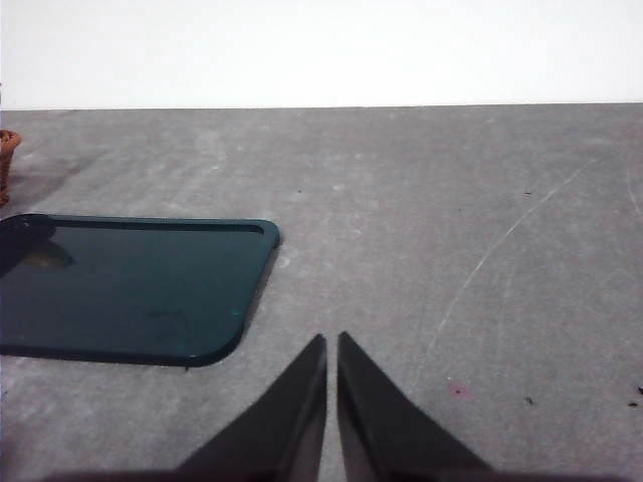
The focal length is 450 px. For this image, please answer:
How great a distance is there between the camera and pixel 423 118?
2.122 ft

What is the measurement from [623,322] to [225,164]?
42.2 centimetres

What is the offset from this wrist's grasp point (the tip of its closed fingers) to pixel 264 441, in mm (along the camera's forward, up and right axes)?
(-50, -3, -11)

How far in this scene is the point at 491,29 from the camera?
0.62 m

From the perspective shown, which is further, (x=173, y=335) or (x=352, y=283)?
(x=352, y=283)

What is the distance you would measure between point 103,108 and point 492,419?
2.460 feet

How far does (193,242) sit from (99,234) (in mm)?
91

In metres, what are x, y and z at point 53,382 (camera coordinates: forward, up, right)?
(0.271, -0.085, -0.164)

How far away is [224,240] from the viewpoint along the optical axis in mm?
390

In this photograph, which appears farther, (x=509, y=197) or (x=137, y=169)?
(x=137, y=169)

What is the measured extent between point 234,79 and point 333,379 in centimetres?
56.3

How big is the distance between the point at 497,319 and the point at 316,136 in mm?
383

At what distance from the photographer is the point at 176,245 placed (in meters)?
0.39

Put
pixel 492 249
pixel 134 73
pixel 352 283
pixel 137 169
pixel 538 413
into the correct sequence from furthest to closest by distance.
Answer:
pixel 134 73, pixel 137 169, pixel 492 249, pixel 352 283, pixel 538 413

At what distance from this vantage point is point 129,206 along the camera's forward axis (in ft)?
1.50

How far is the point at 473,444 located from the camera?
22.5 cm

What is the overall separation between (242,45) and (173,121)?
0.501ft

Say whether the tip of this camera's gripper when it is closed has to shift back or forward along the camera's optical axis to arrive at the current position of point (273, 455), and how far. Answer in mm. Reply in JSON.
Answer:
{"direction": "back", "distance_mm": 53}

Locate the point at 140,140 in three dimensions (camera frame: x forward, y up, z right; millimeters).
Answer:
(619, 136, -257)

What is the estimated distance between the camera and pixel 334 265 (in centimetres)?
35.7

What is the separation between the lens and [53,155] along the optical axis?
584 mm

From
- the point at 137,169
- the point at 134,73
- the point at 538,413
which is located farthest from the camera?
the point at 134,73

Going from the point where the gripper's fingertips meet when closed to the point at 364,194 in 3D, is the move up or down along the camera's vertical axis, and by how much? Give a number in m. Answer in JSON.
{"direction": "up", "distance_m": 0.076}

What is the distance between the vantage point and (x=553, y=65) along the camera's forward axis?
2.097 feet

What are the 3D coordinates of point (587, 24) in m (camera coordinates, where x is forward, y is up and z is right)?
(0.608, 0.289, 0.345)

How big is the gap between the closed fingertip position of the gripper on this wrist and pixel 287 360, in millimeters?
162

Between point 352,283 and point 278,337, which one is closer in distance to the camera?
point 278,337
